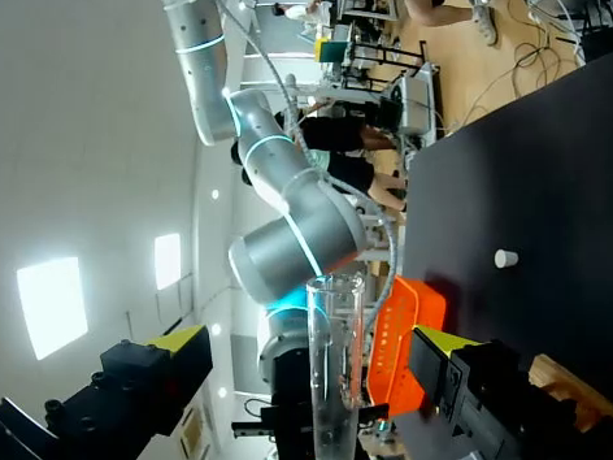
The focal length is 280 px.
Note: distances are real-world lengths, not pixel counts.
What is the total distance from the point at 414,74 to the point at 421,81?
322 millimetres

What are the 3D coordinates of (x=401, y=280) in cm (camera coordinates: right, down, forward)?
(18.8, 9.9, 51.6)

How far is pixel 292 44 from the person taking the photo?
16.289ft

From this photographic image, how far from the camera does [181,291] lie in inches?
133.04

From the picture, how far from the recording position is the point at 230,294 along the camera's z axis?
17.836 feet

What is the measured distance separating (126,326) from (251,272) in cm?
251.1

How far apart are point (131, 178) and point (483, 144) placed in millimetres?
2689

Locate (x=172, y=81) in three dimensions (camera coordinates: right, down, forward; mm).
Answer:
(-1586, -1751, 2628)

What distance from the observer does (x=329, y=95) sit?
217.0 cm

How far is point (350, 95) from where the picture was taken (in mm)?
2200

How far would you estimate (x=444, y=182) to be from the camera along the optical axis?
0.482 metres

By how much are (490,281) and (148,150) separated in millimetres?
2959

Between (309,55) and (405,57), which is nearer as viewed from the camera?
(405,57)

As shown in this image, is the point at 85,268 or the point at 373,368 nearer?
the point at 373,368

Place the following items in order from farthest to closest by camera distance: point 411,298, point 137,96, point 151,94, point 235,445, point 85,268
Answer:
1. point 235,445
2. point 151,94
3. point 137,96
4. point 85,268
5. point 411,298

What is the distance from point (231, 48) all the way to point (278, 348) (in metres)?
5.409

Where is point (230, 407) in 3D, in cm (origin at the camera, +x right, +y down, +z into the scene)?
(-168.5, 392.9, 503.6)

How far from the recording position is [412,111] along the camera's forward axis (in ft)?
6.061

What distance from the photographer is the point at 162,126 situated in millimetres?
2651

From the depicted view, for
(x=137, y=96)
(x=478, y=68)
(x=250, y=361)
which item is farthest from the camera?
(x=250, y=361)

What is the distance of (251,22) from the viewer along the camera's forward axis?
15.383ft

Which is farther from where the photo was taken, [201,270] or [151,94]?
[201,270]

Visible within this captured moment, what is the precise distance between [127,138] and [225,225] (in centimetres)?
310.9
